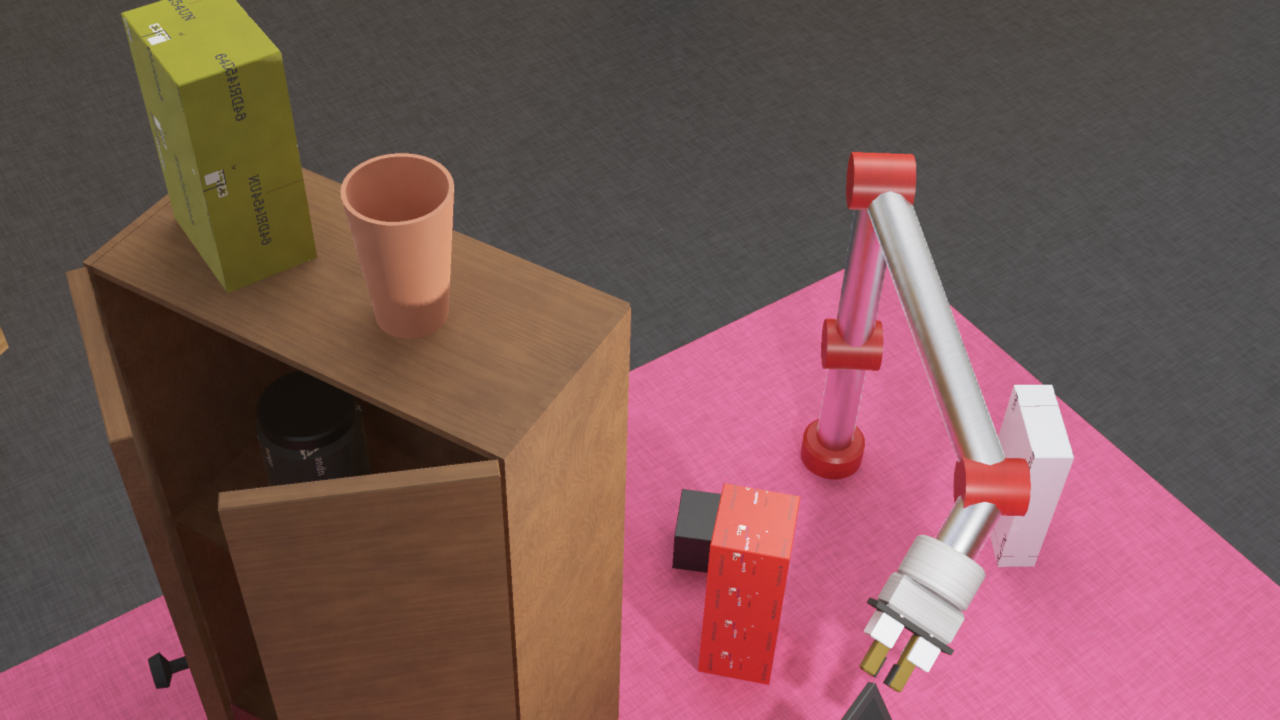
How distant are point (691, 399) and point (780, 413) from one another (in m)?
0.10

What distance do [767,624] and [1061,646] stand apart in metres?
0.33

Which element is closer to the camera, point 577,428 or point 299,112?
point 577,428

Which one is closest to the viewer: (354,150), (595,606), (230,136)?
(230,136)

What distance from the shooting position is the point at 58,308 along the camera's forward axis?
266.3cm

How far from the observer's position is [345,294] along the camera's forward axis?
1001 mm

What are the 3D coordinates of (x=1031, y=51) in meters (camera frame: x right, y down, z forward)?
(0.872, -0.687, 3.304)

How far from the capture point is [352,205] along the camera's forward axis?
92.6 cm

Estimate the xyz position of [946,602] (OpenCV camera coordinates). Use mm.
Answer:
(269, 213, 1300)

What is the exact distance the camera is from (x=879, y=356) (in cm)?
150.8

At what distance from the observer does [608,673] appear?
129.3cm

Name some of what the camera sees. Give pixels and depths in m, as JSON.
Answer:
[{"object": "box", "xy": [746, 582], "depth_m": 1.345}]

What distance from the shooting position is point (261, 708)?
1.42 metres

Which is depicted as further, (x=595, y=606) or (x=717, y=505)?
(x=717, y=505)

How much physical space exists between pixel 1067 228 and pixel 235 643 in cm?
200.0

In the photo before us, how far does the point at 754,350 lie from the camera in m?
1.78

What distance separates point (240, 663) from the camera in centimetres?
140.6

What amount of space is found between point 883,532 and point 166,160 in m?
0.89
